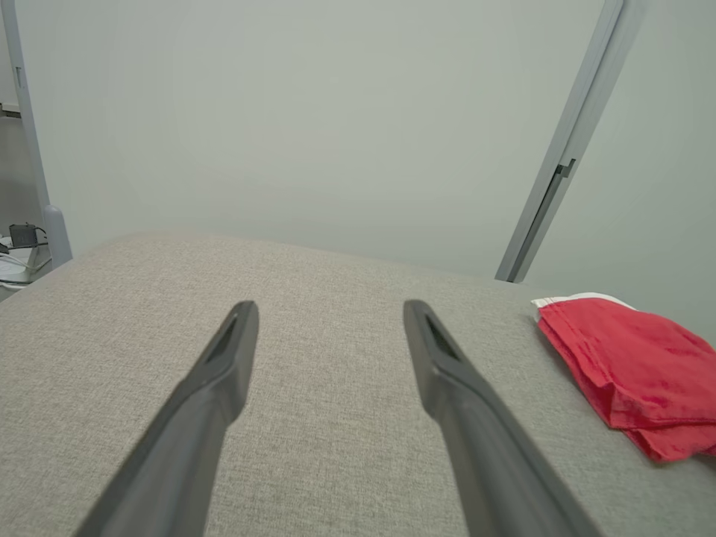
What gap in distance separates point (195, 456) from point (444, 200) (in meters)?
0.69

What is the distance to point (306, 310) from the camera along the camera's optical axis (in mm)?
335

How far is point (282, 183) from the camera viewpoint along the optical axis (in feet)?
2.27

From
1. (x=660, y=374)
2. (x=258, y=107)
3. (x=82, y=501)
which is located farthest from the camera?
(x=258, y=107)

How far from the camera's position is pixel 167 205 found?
70.9 centimetres

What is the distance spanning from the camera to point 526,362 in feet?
1.05

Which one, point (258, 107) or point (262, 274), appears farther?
point (258, 107)

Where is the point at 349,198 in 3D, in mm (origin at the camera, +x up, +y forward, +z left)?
(133, 707, 17)

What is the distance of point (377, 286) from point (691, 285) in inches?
30.47

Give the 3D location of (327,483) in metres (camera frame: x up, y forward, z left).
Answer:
(-0.117, 0.201, 0.016)

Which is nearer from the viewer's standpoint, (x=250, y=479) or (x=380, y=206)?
(x=250, y=479)

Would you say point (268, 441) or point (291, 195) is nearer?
point (268, 441)

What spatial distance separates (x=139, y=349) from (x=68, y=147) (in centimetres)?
61.4

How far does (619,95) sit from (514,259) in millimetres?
339

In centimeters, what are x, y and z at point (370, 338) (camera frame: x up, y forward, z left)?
(-5.9, 31.2, -1.0)

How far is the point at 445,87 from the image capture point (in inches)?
24.21

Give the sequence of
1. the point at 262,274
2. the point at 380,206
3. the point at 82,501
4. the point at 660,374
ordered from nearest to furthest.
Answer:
the point at 82,501 < the point at 660,374 < the point at 262,274 < the point at 380,206

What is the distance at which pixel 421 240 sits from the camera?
75.0 centimetres

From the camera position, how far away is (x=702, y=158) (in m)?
0.67

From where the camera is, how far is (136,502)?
0.05 metres

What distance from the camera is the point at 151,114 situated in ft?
2.04

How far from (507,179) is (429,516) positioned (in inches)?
24.63

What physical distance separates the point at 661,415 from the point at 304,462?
0.24 m
